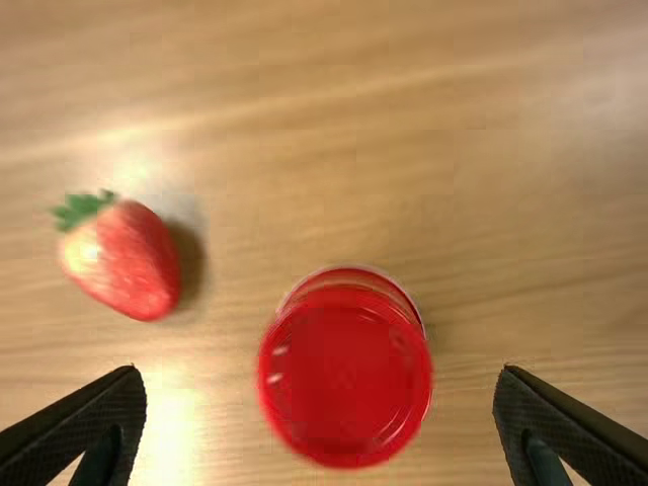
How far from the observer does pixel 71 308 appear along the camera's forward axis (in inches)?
10.53

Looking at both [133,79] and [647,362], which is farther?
[133,79]

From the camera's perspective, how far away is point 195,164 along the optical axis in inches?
10.78

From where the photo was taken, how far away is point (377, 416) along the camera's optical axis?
0.13m

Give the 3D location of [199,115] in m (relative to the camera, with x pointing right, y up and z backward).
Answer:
(-0.084, 0.092, -0.279)

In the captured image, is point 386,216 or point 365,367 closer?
point 365,367

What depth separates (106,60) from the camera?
0.29 m

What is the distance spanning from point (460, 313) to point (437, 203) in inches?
2.82

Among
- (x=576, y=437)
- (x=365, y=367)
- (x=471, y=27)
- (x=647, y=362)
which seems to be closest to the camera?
(x=576, y=437)

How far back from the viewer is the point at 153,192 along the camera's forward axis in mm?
274

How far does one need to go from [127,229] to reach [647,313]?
0.31 meters

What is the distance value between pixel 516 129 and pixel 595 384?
16.5 cm

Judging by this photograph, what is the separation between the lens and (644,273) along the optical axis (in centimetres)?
23.8

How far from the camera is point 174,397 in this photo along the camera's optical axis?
0.829 ft

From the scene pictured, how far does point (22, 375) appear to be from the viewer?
0.866ft

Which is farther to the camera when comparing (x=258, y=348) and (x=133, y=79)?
(x=133, y=79)

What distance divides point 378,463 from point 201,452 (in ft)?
0.51

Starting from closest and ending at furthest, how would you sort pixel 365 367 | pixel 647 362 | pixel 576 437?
pixel 576 437 < pixel 365 367 < pixel 647 362

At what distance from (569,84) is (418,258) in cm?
15.5

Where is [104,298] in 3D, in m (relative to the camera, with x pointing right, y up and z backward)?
(-0.124, -0.031, -0.228)

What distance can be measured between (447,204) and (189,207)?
0.565 feet

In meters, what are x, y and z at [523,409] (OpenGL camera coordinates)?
(0.043, -0.034, -0.080)

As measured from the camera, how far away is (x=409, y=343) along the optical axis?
132mm
